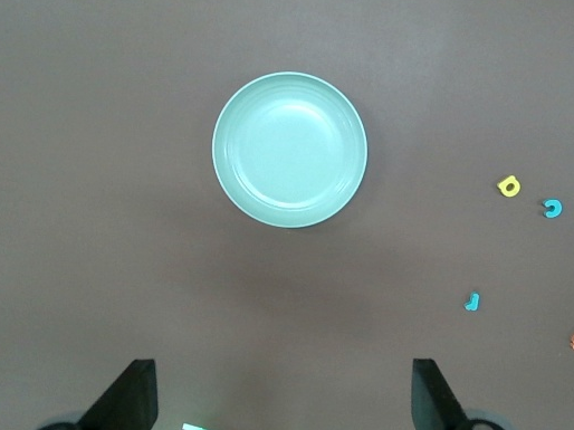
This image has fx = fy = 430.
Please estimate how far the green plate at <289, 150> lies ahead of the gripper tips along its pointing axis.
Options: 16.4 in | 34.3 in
16.4 in
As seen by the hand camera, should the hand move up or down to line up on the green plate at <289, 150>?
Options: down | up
up
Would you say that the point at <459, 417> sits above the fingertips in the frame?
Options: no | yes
no
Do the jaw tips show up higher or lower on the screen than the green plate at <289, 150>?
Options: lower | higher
lower
